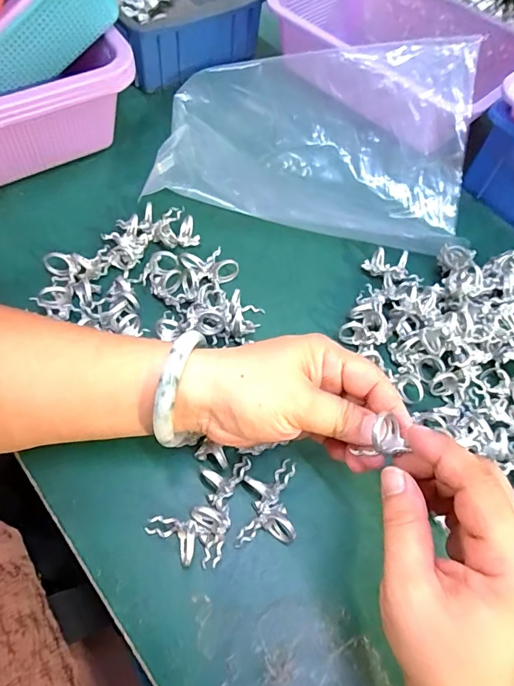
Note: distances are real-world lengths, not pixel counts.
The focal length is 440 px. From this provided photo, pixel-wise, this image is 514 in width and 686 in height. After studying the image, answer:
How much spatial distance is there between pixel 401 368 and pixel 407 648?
0.195 m

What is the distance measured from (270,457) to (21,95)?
12.69 inches

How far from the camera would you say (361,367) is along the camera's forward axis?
241 millimetres

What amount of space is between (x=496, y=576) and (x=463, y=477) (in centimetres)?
3.9

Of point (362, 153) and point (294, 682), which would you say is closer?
point (294, 682)

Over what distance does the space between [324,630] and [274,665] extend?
3.4cm

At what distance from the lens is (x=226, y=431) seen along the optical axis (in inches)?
9.50

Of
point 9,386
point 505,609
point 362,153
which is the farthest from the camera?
point 362,153

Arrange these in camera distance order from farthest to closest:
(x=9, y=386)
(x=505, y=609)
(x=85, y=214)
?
(x=85, y=214) → (x=9, y=386) → (x=505, y=609)

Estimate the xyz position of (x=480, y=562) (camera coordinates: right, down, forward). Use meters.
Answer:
(0.093, 0.091, 0.182)

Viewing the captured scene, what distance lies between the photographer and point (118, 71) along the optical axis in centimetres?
35.7

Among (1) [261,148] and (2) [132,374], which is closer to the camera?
(2) [132,374]

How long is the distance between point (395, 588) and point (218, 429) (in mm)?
114

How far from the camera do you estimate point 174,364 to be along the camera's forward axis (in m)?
0.233

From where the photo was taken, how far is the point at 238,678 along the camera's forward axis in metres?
0.242

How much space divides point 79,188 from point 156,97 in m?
0.161

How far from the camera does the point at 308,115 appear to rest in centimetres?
44.4

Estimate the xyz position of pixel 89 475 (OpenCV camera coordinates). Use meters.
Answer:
(-0.110, 0.086, 0.286)

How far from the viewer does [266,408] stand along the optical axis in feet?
0.734

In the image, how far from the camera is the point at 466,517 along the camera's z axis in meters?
0.188

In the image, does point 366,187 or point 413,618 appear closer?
point 413,618

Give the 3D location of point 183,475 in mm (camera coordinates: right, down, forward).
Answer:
(-49, 88, 292)
